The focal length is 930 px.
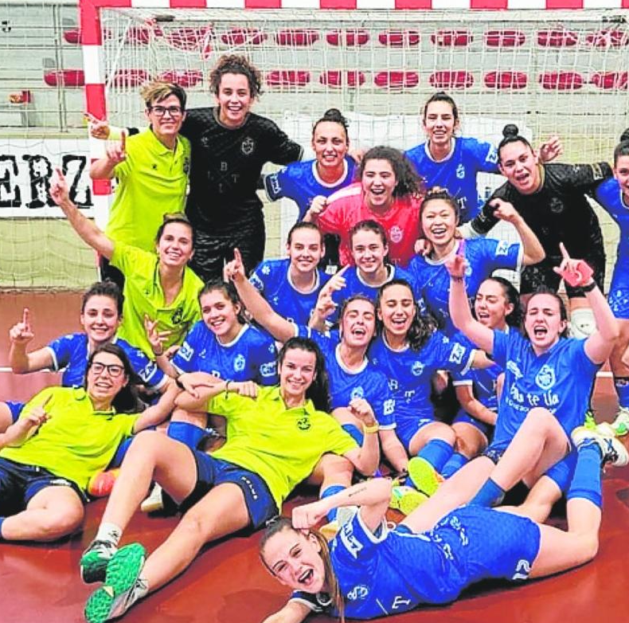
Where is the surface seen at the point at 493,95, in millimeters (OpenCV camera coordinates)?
(1626, -1962, 8473)

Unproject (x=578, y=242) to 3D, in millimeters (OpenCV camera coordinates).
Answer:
(1349, -352, 4713)

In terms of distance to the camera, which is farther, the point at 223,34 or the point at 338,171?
the point at 223,34

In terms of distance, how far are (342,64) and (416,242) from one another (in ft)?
12.8

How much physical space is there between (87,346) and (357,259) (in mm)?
1309

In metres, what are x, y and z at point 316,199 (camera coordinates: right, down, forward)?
(0.01, -0.54, 4.57)

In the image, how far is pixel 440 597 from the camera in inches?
118

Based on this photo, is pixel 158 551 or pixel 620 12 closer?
pixel 158 551

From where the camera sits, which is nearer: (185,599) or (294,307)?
(185,599)

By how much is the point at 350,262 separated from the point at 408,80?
4.54 m

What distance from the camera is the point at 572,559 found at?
3253 mm

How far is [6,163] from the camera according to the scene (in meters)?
8.55

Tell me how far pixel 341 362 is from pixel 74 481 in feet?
3.97

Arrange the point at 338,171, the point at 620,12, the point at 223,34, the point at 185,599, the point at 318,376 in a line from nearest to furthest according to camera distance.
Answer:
the point at 185,599, the point at 318,376, the point at 338,171, the point at 620,12, the point at 223,34

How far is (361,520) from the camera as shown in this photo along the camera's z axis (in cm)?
279

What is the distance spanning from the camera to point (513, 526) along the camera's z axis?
10.2ft

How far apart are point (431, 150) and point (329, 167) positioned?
0.55m

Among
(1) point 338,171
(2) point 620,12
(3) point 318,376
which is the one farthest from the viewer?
(2) point 620,12

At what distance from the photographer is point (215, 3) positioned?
528 cm

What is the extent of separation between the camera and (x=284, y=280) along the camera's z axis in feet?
14.8

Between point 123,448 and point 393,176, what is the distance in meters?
1.73

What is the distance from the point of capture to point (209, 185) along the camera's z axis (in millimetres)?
5001

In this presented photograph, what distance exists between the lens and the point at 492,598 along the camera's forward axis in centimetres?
310
